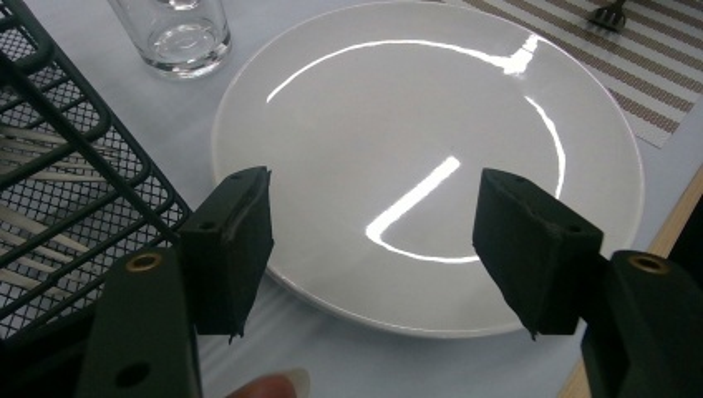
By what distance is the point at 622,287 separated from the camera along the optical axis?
62 mm

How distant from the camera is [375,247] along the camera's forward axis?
0.533 feet

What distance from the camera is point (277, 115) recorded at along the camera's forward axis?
0.198 meters

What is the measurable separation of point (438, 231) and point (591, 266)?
96mm

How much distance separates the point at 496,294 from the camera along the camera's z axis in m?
0.146

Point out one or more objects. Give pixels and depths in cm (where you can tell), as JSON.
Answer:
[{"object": "black wire cutlery basket", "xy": [58, 166]}, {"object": "large white plate", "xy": [415, 108], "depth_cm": 20.6}]

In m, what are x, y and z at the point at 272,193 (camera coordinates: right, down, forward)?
(-0.038, -0.003, 0.173)

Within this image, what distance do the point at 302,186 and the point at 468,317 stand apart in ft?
0.313

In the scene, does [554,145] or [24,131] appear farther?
[554,145]

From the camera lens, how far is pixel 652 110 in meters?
0.213

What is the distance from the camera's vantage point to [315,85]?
0.211 meters

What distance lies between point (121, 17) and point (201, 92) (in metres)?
0.054

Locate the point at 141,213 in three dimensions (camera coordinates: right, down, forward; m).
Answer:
(-0.059, 0.004, 0.101)

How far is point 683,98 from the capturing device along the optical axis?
0.716ft

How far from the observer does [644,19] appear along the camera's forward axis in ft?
0.849

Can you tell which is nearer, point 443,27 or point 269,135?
point 269,135

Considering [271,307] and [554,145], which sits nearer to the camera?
[271,307]
